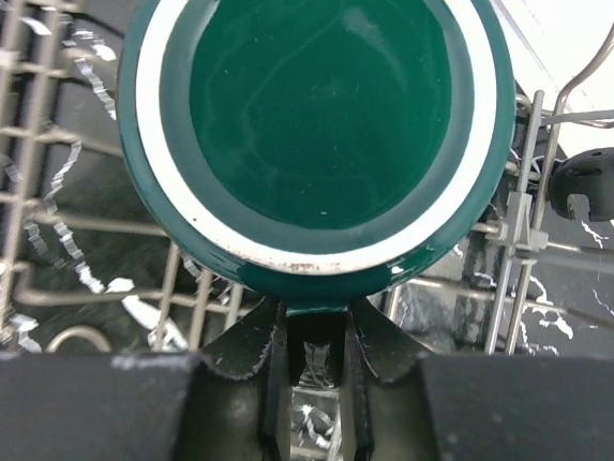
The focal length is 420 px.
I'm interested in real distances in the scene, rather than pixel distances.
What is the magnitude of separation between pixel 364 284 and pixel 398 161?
0.101 feet

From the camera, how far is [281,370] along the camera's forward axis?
80 mm

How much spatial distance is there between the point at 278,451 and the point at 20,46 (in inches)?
8.00

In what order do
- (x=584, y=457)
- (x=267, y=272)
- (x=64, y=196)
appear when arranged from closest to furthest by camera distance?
(x=584, y=457), (x=267, y=272), (x=64, y=196)

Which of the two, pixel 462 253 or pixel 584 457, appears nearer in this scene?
pixel 584 457

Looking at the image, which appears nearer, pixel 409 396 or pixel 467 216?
pixel 409 396

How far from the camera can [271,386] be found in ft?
0.22

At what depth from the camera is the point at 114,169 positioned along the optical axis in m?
0.19

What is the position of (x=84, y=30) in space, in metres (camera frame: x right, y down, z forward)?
(-0.099, -0.089, 0.188)

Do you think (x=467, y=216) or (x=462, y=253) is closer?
(x=467, y=216)

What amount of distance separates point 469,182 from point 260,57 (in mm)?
58

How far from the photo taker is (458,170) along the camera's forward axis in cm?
9.5

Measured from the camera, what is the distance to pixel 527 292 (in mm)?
196

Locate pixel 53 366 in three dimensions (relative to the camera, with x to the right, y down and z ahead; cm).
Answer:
(-2.1, 1.1, 3.5)

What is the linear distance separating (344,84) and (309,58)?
0.01 meters

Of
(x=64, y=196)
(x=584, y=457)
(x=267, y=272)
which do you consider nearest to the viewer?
(x=584, y=457)

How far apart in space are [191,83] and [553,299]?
0.19 meters

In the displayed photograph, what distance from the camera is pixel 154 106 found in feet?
0.31

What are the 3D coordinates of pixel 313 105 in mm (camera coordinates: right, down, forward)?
(2, -31, 103)

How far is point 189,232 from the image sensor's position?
0.10 metres

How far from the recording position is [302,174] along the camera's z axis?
0.337 feet

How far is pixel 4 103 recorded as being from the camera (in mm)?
186

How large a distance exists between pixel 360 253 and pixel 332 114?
3.6cm
